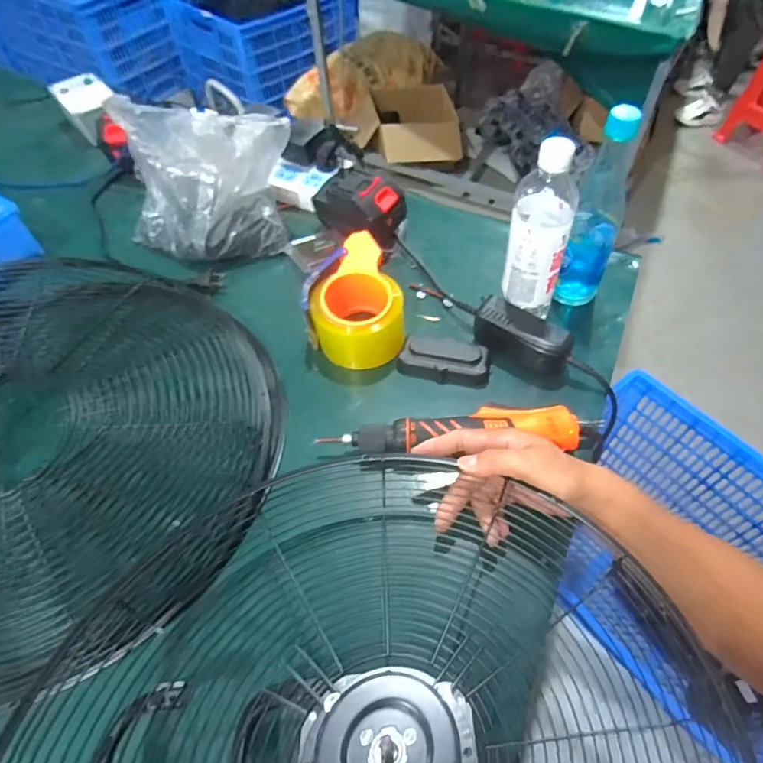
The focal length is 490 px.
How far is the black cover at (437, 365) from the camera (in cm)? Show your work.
Opposite edges: (398, 355), (490, 367)
Actual size ≈ 10.7 cm
Size in pixels = √((490 - 398)² + (367 - 355)²) = 93 px
Depth = focal length · actual size / size in pixels = 490 · 10.7 / 93 = 56.4 cm
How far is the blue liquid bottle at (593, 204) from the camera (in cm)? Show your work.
Opposite edges: (624, 103), (577, 307)
Actual size ≈ 24.5 cm
Size in pixels = √((624 - 577)² + (307 - 103)²) = 209 px
Depth = focal length · actual size / size in pixels = 490 · 24.5 / 209 = 57.4 cm
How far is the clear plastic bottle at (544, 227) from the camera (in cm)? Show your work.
Opposite edges: (564, 136), (518, 308)
Actual size ≈ 19.2 cm
Size in pixels = √((564 - 518)² + (308 - 136)²) = 178 px
Depth = focal length · actual size / size in pixels = 490 · 19.2 / 178 = 52.9 cm
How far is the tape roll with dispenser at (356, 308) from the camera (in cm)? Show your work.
Opposite edges: (358, 231), (358, 370)
Actual size ≈ 16.7 cm
Size in pixels = 370 - 231 = 139 px
Depth = focal length · actual size / size in pixels = 490 · 16.7 / 139 = 58.9 cm
